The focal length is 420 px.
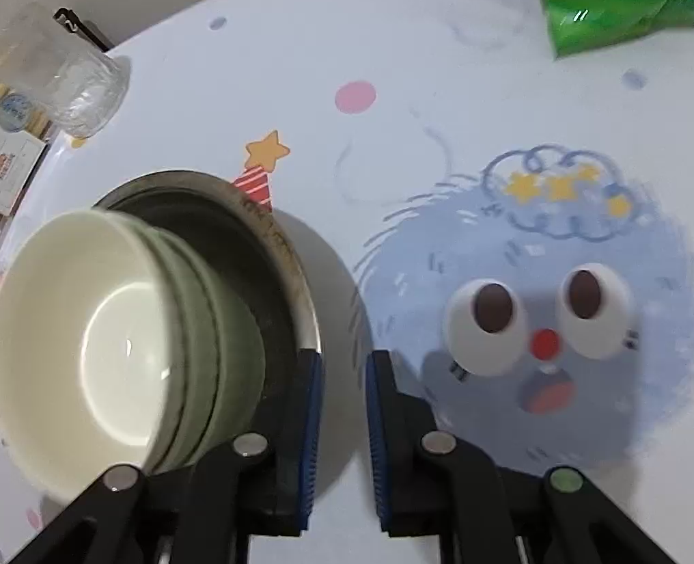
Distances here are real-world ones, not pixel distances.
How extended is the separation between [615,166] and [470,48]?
11.2 cm

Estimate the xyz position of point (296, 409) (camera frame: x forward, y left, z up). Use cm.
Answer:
(9.7, 1.2, -3.1)

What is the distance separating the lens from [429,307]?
0.645ft

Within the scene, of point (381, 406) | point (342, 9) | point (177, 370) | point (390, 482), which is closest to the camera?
point (390, 482)

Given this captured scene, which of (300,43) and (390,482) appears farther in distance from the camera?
(300,43)

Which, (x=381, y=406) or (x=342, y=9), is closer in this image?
(x=381, y=406)

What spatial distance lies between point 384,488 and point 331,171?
0.184m

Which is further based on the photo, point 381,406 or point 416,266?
point 416,266

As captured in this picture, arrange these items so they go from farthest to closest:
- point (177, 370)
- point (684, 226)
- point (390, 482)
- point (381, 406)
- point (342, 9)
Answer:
1. point (342, 9)
2. point (684, 226)
3. point (177, 370)
4. point (381, 406)
5. point (390, 482)

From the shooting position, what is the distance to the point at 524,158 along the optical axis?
197 millimetres

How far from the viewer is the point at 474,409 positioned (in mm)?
181

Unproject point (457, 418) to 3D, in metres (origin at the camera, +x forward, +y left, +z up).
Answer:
(0.182, -0.051, -0.063)

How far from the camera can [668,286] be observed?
0.534ft

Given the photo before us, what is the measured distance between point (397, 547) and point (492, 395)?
0.089 m

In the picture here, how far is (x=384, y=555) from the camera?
0.578ft

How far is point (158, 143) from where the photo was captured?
27.3 cm

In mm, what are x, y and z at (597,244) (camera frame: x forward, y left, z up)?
(178, -122, 17)

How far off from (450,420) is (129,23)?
45.01 inches

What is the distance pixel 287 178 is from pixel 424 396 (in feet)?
0.461

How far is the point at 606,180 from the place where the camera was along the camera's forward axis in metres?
0.182

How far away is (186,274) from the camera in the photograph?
5.63 inches

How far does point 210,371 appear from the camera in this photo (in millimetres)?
143

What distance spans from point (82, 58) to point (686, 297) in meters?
0.439
